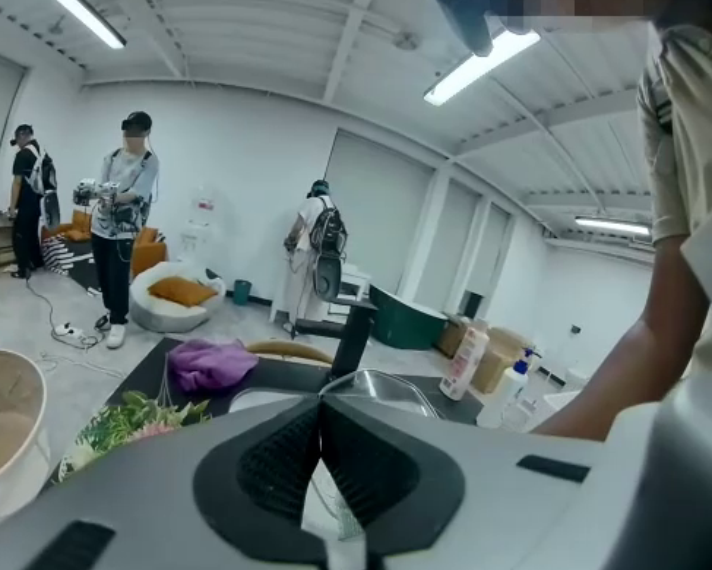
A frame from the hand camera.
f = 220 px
farther item, the point at 386,339 vs the lid seen at 383,386 = The point at 386,339
the point at 225,190 depth estimate = 2.27 metres
the point at 231,332 range from camera = 1.82 metres
